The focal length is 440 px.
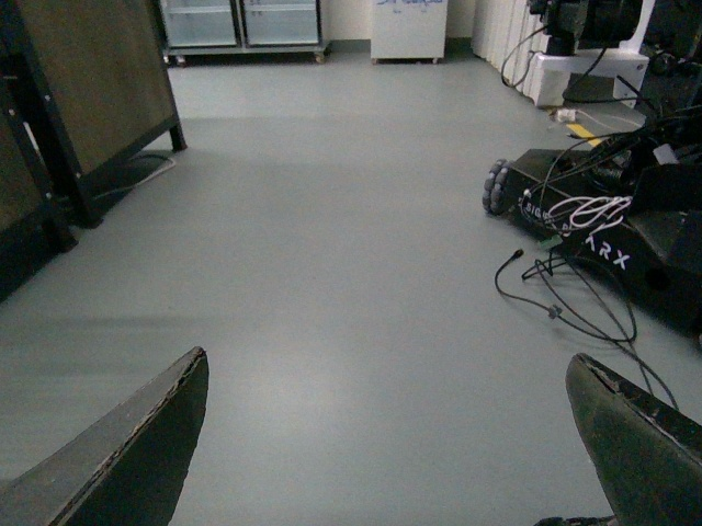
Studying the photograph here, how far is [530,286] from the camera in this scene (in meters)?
0.962

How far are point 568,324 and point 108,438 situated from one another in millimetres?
915

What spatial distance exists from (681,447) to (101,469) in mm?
91

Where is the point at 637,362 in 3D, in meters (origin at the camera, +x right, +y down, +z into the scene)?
(0.501, 0.165, 0.757)

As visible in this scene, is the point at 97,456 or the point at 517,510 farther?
the point at 517,510

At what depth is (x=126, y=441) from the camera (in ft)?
0.229

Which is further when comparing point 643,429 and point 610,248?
point 610,248

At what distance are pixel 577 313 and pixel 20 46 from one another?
4.480 ft

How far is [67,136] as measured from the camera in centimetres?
113.8

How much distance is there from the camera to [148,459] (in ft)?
0.246

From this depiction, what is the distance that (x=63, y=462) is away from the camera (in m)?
0.066

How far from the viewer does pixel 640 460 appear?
78 millimetres

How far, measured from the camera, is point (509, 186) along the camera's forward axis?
113.1 centimetres

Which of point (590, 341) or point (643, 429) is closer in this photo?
point (643, 429)

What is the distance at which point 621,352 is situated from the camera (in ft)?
2.563

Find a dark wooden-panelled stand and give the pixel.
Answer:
(89, 89)

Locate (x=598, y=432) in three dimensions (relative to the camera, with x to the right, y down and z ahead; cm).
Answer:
(5.1, 3.4, 8.9)
